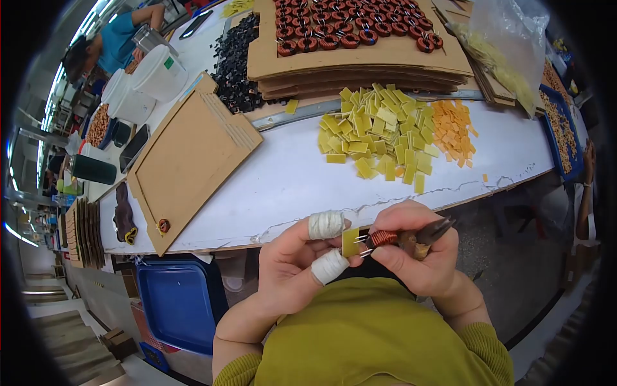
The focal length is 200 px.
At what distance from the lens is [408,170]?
268 mm

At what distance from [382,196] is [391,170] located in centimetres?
4.2

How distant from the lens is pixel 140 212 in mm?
348

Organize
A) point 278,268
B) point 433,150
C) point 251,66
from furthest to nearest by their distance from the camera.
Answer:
point 433,150
point 251,66
point 278,268

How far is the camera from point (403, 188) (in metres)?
0.27

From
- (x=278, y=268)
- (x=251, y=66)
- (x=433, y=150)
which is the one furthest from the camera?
(x=433, y=150)

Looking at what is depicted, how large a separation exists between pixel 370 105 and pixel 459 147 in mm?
171

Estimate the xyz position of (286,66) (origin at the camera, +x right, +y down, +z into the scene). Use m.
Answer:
(-0.028, -0.170, 0.222)

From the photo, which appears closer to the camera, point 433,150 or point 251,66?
point 251,66

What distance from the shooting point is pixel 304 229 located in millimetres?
153

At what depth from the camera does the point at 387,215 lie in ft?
0.47

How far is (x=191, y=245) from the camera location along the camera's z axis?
1.064ft

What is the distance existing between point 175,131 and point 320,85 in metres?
0.30

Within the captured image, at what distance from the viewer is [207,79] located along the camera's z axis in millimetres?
319

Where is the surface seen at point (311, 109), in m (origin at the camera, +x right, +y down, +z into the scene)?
(0.006, -0.139, 0.298)

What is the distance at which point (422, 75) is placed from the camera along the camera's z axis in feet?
0.72

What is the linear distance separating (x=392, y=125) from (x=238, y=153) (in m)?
0.24

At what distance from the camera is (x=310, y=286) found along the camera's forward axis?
155mm

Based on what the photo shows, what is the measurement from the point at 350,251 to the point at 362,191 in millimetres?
141

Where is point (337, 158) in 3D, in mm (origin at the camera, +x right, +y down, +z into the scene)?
(45, -54, 285)

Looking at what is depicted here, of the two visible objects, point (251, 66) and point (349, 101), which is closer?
point (251, 66)

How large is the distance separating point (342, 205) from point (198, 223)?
0.26m
